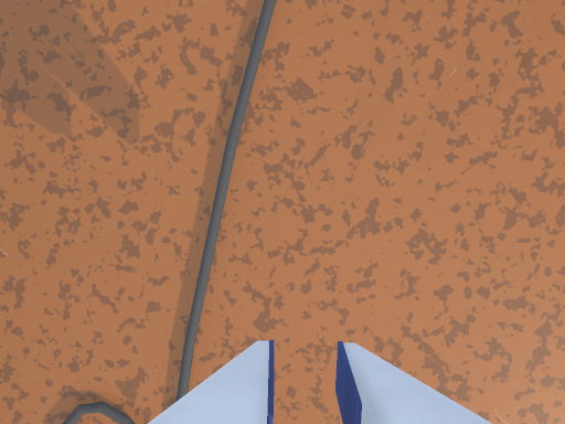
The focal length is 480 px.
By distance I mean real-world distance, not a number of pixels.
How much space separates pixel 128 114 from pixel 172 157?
21 millimetres

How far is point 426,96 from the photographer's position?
16.7 cm

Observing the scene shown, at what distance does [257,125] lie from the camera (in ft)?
0.558

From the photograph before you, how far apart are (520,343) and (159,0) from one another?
0.177 metres

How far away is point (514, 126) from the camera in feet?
0.549

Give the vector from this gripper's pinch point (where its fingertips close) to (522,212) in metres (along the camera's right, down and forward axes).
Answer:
(0.079, -0.042, 0.037)

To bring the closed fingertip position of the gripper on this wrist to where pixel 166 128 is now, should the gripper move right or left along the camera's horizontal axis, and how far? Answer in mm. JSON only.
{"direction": "left", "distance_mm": 47}

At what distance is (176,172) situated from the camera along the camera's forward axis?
17.3 centimetres

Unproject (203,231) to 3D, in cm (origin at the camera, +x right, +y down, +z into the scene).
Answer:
(-2.9, 0.7, 17.6)

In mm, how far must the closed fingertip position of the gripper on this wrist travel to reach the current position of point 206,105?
93

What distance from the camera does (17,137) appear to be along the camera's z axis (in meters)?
0.173

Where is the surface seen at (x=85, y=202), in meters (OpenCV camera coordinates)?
(-0.072, -0.003, 0.176)

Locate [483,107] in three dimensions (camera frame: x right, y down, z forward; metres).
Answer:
(0.069, -0.036, 0.167)

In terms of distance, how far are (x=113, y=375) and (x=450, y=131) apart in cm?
15.4

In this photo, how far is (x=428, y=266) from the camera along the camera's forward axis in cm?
17.5

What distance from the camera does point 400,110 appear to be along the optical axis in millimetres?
168

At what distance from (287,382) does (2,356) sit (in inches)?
4.30

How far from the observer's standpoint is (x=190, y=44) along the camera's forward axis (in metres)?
0.167

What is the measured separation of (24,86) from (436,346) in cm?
17.5

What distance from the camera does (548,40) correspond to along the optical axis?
0.163m

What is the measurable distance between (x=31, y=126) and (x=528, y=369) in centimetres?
20.1
